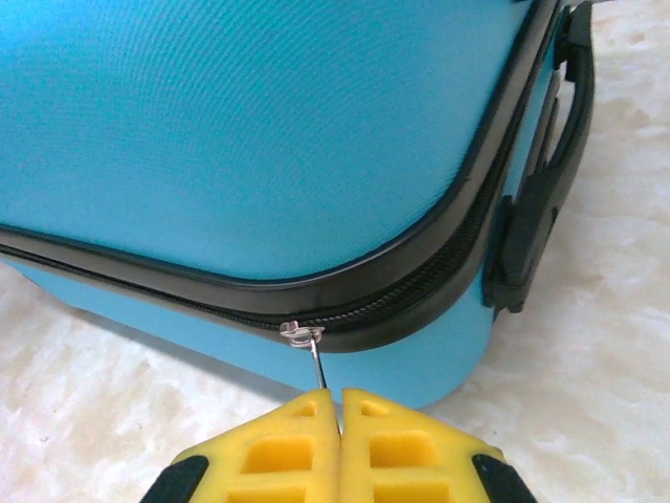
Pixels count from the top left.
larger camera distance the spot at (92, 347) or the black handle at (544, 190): spot at (92, 347)
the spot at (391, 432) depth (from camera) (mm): 71
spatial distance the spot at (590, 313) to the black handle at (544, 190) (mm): 95
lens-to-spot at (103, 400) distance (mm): 265
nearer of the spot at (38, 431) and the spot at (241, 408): spot at (241, 408)
